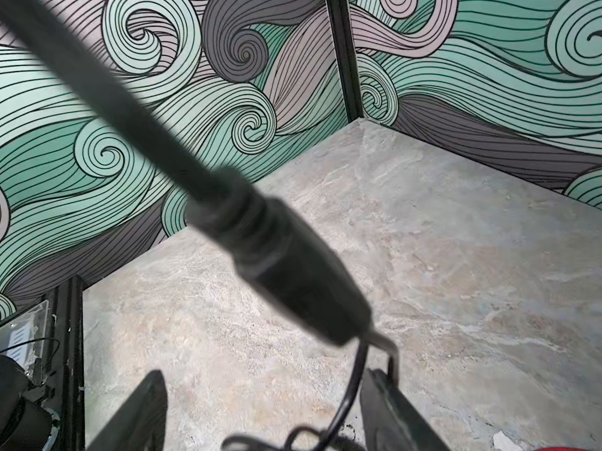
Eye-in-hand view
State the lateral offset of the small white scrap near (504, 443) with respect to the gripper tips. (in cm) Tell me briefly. For the small white scrap near (504, 443): 21.9 cm right.
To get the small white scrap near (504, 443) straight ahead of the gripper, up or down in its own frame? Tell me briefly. Move down.
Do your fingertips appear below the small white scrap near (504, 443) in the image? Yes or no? No.
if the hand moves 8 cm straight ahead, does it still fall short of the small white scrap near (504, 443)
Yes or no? Yes.
